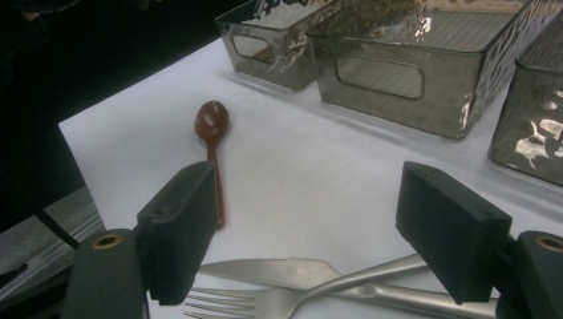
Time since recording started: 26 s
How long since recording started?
26 seconds
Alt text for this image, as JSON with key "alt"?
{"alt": "Gripper fingers over a white table with cutlery and clear smoky bins"}
What's the range from the camera to the point at (72, 173)?
It's about 48.2 inches away.
What is the true 3D distance from the steel knife located at (279, 271) to the point at (489, 56)?
I'd say 7.9 inches.
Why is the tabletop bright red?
The tabletop is actually white, not red.
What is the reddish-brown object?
A spoon
Camera distance of the steel knife located at (279, 271)?
Somewhere near 7.4 inches.
Estimate how far from the lens the point at (252, 201) is.
I'd say 9.6 inches.
